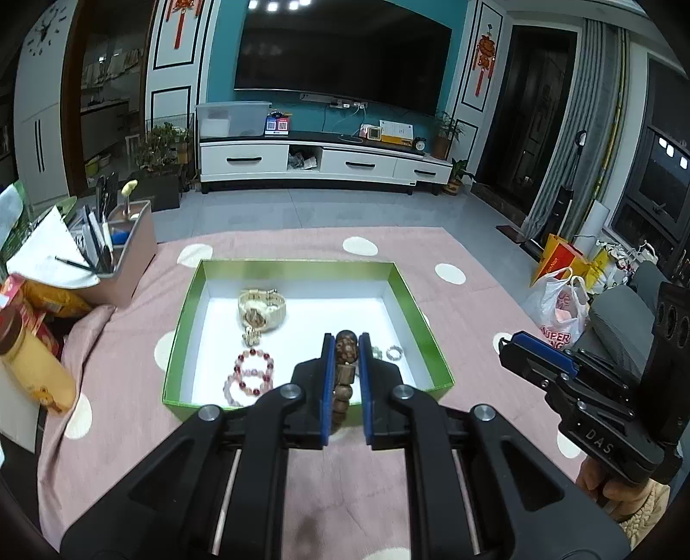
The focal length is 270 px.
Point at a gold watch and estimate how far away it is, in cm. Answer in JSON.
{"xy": [261, 310], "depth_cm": 31.4}
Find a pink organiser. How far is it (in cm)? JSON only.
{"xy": [130, 254], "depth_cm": 31.2}
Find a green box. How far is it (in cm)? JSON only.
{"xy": [403, 297], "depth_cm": 35.0}
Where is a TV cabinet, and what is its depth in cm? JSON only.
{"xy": [319, 162], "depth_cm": 176.8}
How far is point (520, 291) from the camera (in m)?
1.339
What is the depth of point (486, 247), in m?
1.701
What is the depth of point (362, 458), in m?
0.226
